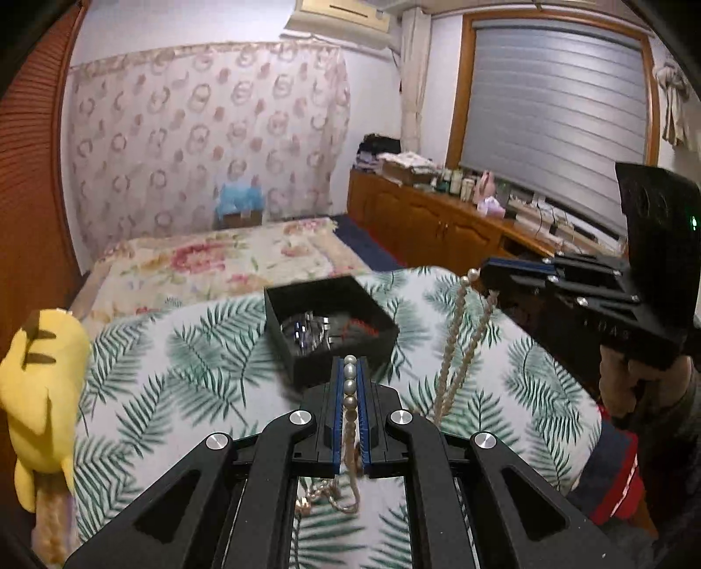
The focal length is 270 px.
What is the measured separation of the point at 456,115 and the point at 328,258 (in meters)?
1.545

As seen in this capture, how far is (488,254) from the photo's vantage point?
51.41 inches

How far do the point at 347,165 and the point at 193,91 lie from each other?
1.474 m

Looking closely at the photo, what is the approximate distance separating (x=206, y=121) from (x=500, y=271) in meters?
2.113

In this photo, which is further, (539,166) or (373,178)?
(373,178)

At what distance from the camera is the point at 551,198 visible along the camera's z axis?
125.6 cm

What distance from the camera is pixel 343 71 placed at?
163.7 cm

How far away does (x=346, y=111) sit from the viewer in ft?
6.127

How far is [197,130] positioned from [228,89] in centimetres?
37.2

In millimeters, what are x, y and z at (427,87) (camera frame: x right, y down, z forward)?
(652, -1774, 1684)

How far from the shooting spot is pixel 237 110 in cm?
149.9

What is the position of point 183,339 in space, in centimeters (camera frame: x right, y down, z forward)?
(-22.5, 5.6, 31.1)

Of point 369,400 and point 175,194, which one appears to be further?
point 175,194

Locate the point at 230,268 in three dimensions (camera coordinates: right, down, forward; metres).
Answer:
(-0.488, -0.121, 1.021)

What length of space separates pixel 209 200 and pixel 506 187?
82.71 inches

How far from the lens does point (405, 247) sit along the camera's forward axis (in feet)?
6.086

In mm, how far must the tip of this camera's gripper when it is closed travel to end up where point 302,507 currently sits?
155

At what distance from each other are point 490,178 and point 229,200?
183.8 cm

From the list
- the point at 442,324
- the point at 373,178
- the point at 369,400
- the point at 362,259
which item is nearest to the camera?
the point at 369,400

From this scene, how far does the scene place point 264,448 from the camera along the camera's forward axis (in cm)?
6.4

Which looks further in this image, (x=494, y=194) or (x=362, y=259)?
(x=494, y=194)

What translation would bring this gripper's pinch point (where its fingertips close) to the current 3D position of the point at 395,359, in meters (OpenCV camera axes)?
(0.059, 0.045, 0.208)

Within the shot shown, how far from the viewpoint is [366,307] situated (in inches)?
14.29

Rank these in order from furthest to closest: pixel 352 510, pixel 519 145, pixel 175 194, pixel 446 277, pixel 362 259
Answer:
pixel 175 194 → pixel 519 145 → pixel 362 259 → pixel 446 277 → pixel 352 510

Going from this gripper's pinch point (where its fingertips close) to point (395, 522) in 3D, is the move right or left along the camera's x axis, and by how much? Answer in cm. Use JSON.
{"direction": "right", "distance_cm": 3.9}

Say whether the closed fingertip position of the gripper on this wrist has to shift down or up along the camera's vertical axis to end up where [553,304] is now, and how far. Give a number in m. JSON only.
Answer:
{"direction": "up", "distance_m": 0.031}

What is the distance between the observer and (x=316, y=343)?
1.068ft
